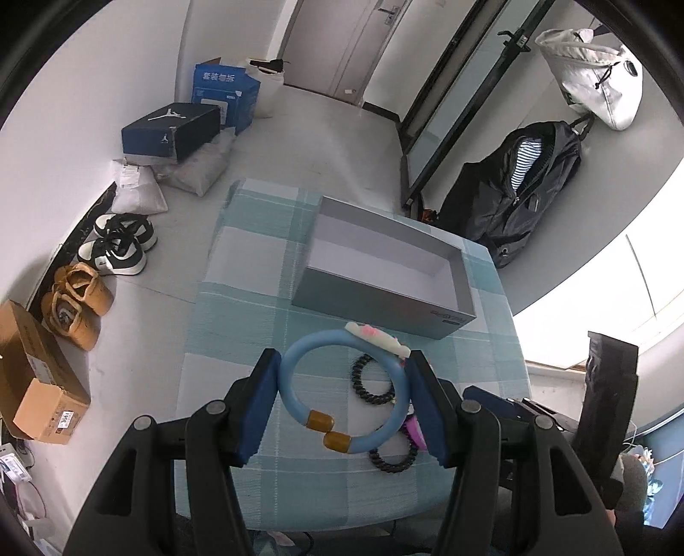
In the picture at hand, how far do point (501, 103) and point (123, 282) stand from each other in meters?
1.38

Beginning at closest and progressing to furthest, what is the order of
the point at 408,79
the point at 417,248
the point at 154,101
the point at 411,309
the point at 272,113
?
the point at 411,309
the point at 417,248
the point at 154,101
the point at 272,113
the point at 408,79

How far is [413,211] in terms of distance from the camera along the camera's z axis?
1.09 metres

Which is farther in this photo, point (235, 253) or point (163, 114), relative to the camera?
point (163, 114)

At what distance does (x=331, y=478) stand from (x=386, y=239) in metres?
0.25

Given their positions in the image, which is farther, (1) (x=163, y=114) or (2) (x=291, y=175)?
(2) (x=291, y=175)

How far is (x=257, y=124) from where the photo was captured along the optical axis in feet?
3.98

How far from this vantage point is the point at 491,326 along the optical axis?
13.39 inches

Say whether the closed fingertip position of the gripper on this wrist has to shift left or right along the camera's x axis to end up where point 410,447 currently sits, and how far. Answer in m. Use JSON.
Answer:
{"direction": "right", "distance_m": 0.066}

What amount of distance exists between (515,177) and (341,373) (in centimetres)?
51.1

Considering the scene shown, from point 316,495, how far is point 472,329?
0.28 m

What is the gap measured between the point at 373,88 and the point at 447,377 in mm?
2423

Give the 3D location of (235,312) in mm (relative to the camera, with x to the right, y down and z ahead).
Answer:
(-96, 19, 224)

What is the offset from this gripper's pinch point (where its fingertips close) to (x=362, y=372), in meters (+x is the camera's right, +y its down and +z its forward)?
(0.020, 0.042, 0.110)

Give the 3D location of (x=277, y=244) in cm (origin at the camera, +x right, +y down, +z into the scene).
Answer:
(-7.0, -5.1, 28.0)

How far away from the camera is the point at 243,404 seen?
74 mm

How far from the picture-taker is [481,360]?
301 millimetres

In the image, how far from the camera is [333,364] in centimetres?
23.4

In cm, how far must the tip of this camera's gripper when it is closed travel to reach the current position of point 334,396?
10.5

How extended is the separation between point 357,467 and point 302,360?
0.356 feet

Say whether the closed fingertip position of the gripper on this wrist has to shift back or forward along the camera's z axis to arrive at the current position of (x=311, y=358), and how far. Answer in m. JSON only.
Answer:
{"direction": "forward", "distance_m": 0.099}

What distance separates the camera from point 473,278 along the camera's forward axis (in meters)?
0.38

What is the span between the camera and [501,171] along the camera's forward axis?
403 mm

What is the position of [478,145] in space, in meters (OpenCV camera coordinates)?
(0.506, -0.539, 0.766)

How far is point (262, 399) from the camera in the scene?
0.08 m

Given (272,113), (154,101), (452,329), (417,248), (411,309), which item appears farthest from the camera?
(272,113)

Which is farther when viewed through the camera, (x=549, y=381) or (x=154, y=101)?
(x=549, y=381)
